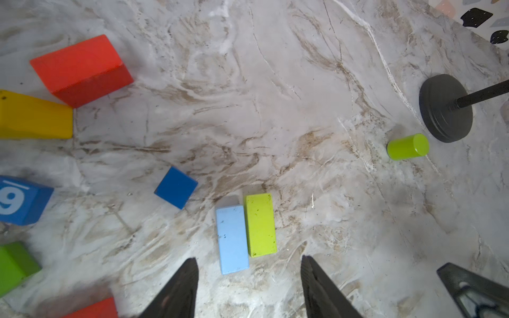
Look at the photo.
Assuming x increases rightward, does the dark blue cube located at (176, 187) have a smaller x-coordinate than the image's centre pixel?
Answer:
Yes
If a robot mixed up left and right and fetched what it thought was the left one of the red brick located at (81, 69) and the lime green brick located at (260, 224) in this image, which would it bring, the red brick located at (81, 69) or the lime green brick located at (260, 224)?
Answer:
The lime green brick
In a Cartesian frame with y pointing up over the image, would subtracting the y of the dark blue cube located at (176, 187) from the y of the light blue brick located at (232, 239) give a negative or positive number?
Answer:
Negative
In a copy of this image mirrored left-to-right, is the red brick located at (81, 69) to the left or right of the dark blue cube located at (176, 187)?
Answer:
Right
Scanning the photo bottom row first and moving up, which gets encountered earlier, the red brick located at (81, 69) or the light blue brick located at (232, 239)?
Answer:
The light blue brick
